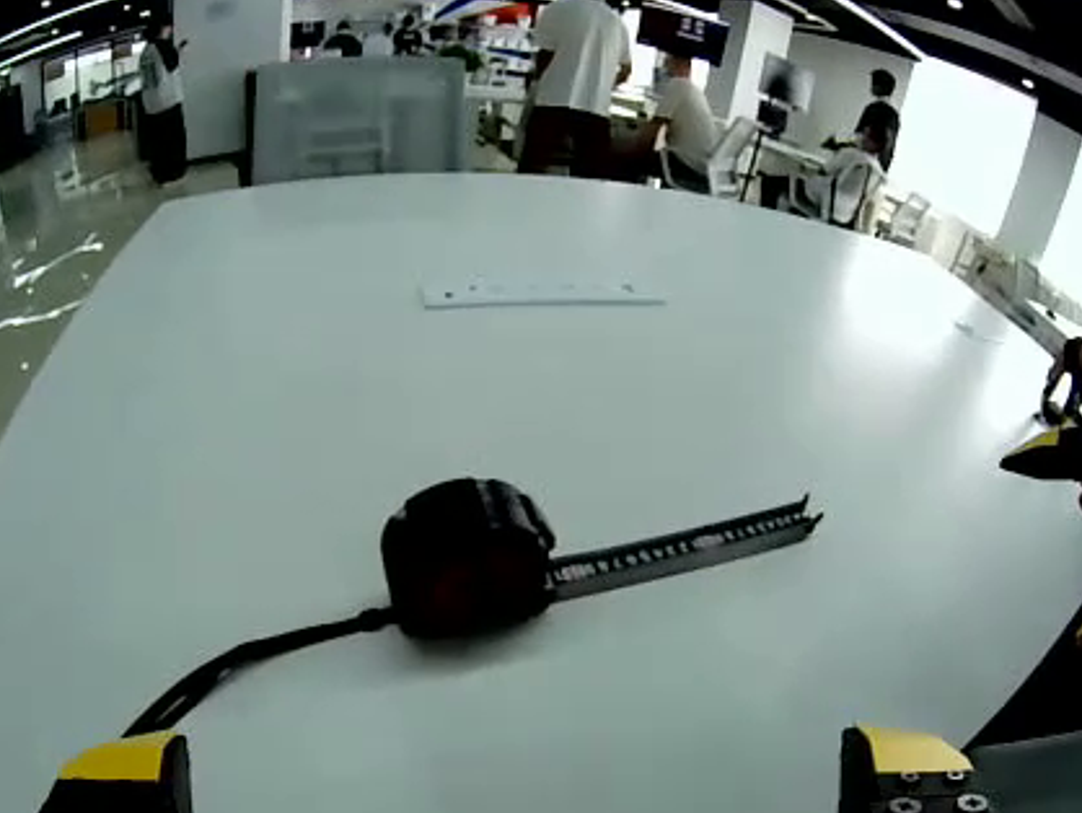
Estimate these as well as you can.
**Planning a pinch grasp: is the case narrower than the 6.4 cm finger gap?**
No

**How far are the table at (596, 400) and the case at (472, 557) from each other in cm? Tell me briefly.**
23.2 cm or so.

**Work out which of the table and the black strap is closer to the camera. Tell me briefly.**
The black strap, I think.

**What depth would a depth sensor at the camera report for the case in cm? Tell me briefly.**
Estimated at 25.8 cm.

